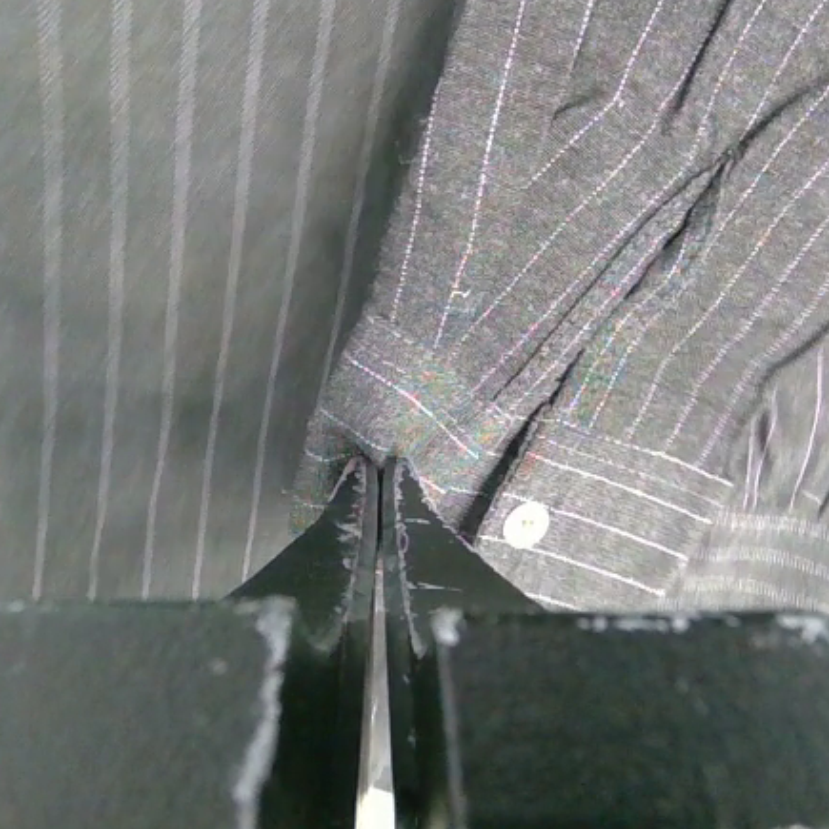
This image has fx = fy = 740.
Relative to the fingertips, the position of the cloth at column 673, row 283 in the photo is higher.
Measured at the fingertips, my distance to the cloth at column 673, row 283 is 7.4 cm.
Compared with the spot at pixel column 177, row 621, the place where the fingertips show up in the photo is higher.
